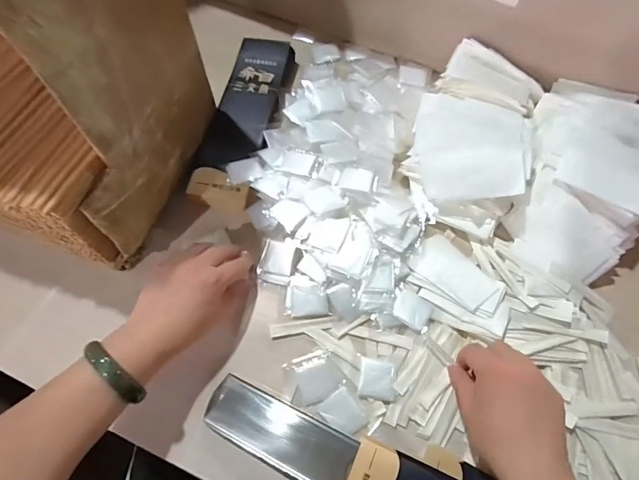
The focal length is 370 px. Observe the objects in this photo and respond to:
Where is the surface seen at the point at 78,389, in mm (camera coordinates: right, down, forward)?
(-199, 124, 318)

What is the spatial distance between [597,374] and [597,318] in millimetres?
61

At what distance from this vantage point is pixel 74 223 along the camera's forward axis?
0.366m

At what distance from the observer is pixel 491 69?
0.484 m

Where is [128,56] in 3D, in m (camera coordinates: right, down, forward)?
(-0.176, -0.170, 0.353)

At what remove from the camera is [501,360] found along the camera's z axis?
12.90 inches

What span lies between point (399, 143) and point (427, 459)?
0.378 meters

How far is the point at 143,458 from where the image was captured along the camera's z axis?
46.8cm

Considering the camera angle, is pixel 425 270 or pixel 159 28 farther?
pixel 425 270

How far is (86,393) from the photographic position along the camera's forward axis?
1.050 feet

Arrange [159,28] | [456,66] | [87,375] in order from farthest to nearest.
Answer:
1. [456,66]
2. [159,28]
3. [87,375]

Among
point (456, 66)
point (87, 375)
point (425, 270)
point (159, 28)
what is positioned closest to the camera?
point (87, 375)

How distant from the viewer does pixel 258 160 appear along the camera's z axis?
48.4 cm

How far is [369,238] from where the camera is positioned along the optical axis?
0.443m

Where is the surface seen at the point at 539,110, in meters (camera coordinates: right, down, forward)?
(0.284, -0.166, 0.468)

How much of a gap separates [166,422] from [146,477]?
113mm

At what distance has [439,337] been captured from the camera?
0.411 metres

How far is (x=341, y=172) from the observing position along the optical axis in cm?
47.1

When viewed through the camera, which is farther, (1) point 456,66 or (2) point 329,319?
(1) point 456,66

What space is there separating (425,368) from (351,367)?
8.1cm

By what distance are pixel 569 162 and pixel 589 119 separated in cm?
6.3

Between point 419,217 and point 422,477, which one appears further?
point 419,217

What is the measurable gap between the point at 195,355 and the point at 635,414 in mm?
468
